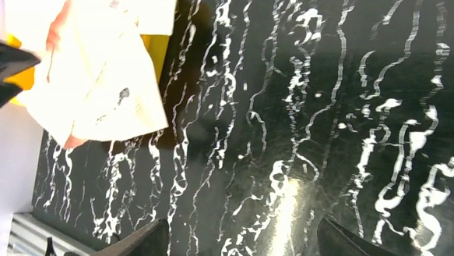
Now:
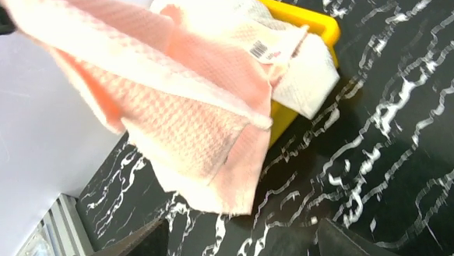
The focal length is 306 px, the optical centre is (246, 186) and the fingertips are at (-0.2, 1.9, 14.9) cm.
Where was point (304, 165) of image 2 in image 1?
[188, 76]
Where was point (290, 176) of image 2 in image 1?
[183, 88]
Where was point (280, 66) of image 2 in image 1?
[135, 8]
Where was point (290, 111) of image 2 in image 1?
[159, 37]
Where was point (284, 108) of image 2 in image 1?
[154, 37]
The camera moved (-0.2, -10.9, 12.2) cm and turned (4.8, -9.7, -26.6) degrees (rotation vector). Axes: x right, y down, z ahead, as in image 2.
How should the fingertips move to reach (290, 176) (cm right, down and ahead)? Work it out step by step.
In image 1: (183, 88)
Lens distortion: small
With the camera's turn undone = (183, 88) rotated by (-4.8, 9.7, 26.6) degrees = (278, 110)
Shift in y = 110 - 176 = -66 px
Pixels from centre = 110 - 186 = -76 px
Depth = (focal length * move down - pixels from centre * move ahead) / shift = (306 * (-10.9) - (-76) * 12.2) / (-66) = (-3335.4 - (-927.2)) / (-66) = -2408.2 / (-66) = 36.5 cm
Right of the camera = (x - centre x) * depth / focal length = (290 - 246) * 36.5 / 306 = 5.2 cm
Down from the camera = (y - centre y) * depth / focal length = (176 - 186) * 36.5 / 306 = -1.2 cm
Offset = (right, down, depth) - fingertips = (5.2, -1.2, 36.5) - (-0.2, 1.9, 14.9) = (5.4, -3.1, 21.6) cm
Between the fingers? no
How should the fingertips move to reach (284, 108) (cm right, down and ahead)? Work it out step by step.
In image 1: (154, 37)
Lens distortion: small
With the camera's turn undone = (154, 37) rotated by (-4.8, 9.7, 26.6) degrees = (275, 57)
Shift in y = 57 - 108 = -51 px
Pixels from centre = 57 - 186 = -129 px
Depth = (focal length * move down - pixels from centre * move ahead) / shift = (306 * (-10.9) - (-129) * 12.2) / (-51) = (-3335.4 - (-1573.8)) / (-51) = -1761.6 / (-51) = 34.5 cm
Right of the camera = (x - centre x) * depth / focal length = (284 - 246) * 34.5 / 306 = 4.3 cm
Down from the camera = (y - centre y) * depth / focal length = (108 - 186) * 34.5 / 306 = -8.8 cm
Offset = (right, down, depth) - fingertips = (4.3, -8.8, 34.5) - (-0.2, 1.9, 14.9) = (4.5, -10.7, 19.6) cm
Between the fingers? no
